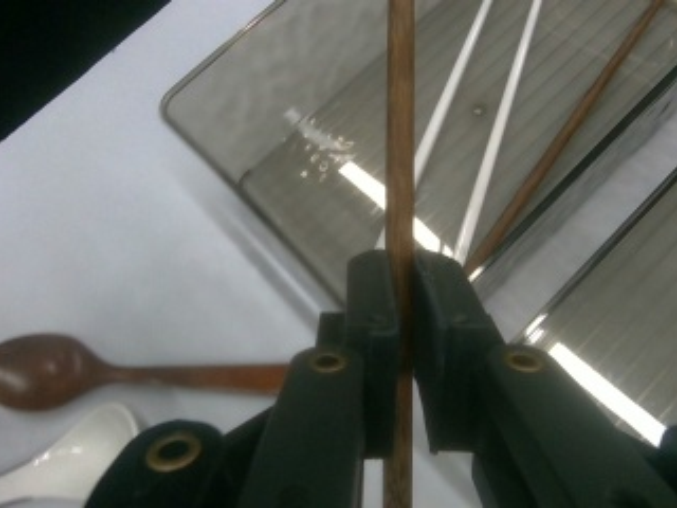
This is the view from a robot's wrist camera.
<question>Give me the difference in range between the surface at (656, 26) and the surface at (572, 327), the first being farther.</question>
<answer>4 centimeters</answer>
<question>Estimate how far from the lens the brown wooden spoon at (47, 371) is.</question>
<answer>25 centimeters</answer>
<question>The brown wooden spoon at (47, 371) to the surface at (56, 193), how far?</question>
<answer>12 centimeters</answer>
<question>How far is the surface at (561, 240) from me, looking through this camera?</question>
<answer>22 centimeters</answer>
<question>closer one? the surface at (56, 193) / the surface at (604, 225)</question>
<answer>the surface at (604, 225)</answer>
<question>is the surface at (5, 439) closer than 18 centimeters to the camera
(Y/N)</question>
<answer>N</answer>
